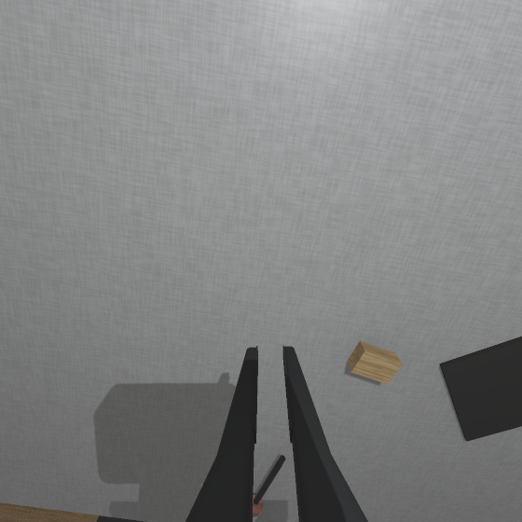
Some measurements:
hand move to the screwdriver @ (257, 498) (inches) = 0.3 left / 10.1 down / 2.9 forward
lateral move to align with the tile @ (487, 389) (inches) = 7.4 right
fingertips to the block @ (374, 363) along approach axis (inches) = 3.0
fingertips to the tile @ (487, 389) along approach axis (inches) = 3.2
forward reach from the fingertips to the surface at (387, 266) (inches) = 3.6
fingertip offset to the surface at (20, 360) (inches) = 8.5 left / 3.7 down / 3.7 forward
